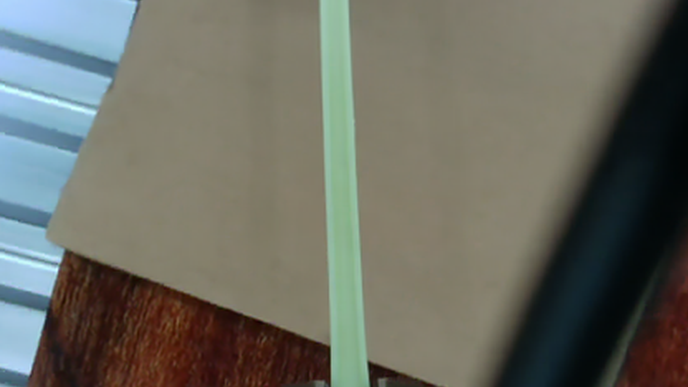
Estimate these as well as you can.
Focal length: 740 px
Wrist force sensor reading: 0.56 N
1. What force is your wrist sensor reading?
0.56 N
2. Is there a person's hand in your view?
No, none is visible.
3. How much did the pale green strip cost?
I can't tell what the pale green strip cost from a photo.
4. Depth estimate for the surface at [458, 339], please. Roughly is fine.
0.37 m.
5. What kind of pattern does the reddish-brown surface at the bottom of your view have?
A streaky wood grain
